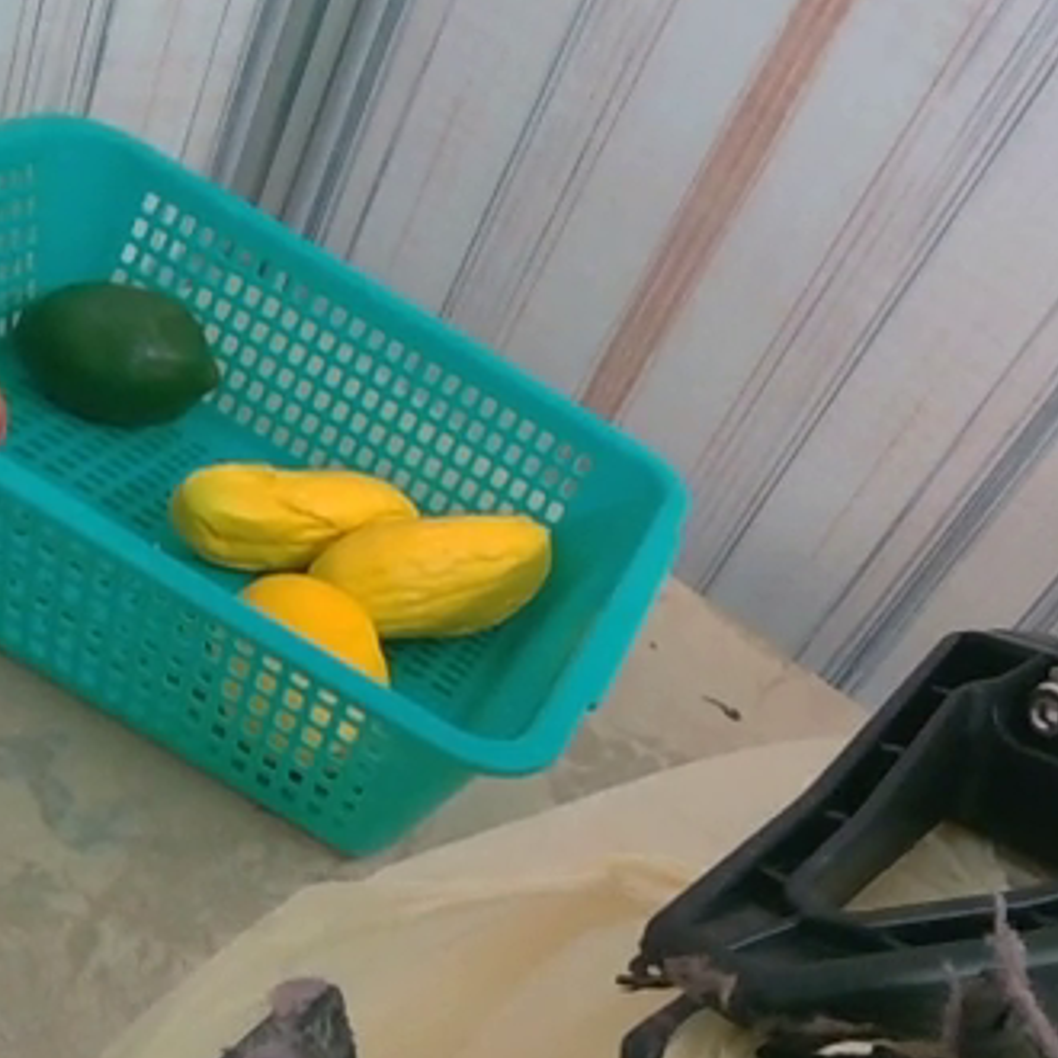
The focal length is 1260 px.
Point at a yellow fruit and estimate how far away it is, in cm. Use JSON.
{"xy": [437, 578], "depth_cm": 54.9}
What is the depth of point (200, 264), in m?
0.608
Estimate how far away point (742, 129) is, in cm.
69.5
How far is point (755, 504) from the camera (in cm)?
77.8
